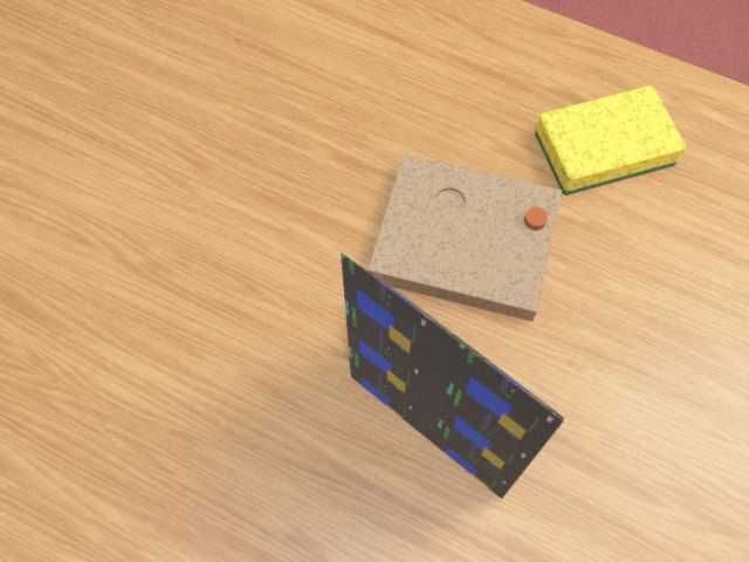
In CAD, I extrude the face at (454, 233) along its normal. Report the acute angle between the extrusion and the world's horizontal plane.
90 degrees.

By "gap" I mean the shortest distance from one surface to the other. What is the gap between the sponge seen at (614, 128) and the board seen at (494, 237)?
0.3 inches.

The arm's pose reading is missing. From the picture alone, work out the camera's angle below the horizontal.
65 degrees.

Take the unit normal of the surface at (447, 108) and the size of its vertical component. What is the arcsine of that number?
90 degrees.

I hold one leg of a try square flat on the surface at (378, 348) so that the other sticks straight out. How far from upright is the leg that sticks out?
90 degrees.

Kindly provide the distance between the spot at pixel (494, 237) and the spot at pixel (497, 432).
8.2 inches.

